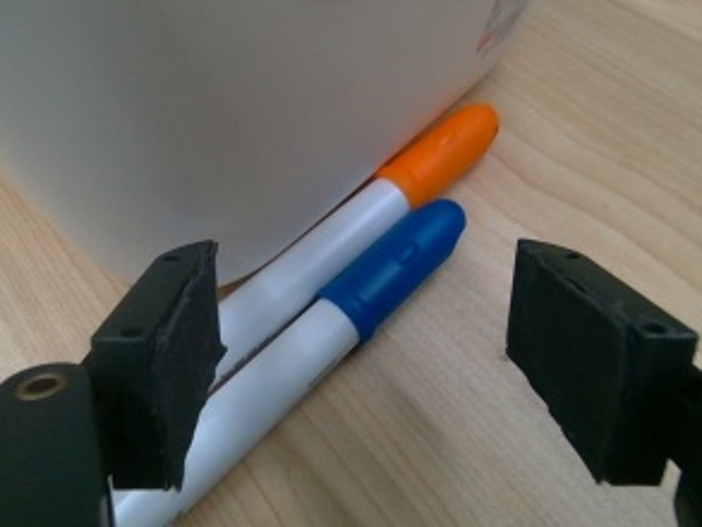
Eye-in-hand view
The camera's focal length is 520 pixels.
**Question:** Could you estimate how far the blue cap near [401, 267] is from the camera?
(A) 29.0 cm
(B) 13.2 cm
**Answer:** (B)

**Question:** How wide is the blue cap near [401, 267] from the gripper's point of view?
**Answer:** 1.5 cm

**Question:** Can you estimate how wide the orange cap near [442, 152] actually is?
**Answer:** 1.6 cm

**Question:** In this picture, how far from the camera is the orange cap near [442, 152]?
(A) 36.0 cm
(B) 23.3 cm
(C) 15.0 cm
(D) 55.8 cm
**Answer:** (C)

